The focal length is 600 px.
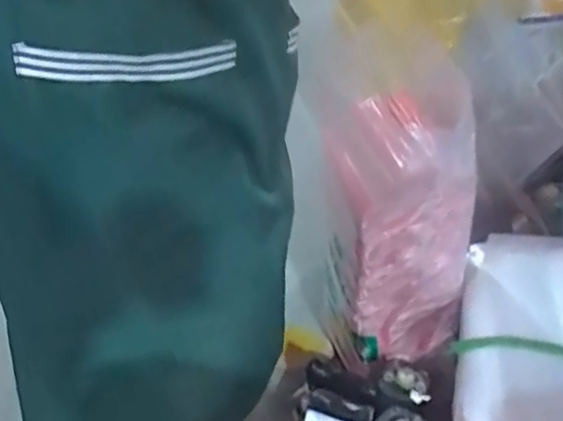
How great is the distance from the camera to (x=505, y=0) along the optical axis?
115.1 centimetres

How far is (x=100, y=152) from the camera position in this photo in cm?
45.1

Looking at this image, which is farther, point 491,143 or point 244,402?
point 491,143

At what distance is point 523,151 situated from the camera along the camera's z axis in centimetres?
110.6

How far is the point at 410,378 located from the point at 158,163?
1.853ft

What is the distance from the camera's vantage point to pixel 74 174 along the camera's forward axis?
454mm

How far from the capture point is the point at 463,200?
2.620 ft

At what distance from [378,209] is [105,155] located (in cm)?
43.1

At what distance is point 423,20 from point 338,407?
2.527 feet

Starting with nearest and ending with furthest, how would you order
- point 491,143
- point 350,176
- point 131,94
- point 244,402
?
point 131,94 < point 244,402 < point 350,176 < point 491,143

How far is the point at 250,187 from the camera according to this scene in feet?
1.90

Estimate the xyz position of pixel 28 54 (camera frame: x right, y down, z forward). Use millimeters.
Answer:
(-166, -103, 398)

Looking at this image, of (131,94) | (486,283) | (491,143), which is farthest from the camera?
(491,143)

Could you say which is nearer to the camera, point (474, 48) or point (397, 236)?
point (397, 236)

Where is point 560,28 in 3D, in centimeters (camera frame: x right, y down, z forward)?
(55.3, -36.1, 119.6)

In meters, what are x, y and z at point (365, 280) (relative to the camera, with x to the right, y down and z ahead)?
(0.122, 0.102, 0.879)

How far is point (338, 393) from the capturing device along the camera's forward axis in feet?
3.27

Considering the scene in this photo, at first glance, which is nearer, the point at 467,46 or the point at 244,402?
the point at 244,402

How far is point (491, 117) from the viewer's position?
1159 millimetres

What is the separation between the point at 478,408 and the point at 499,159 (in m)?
0.52

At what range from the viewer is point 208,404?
69.2 centimetres

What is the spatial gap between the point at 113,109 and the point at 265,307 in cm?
35.1

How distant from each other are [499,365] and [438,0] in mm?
738
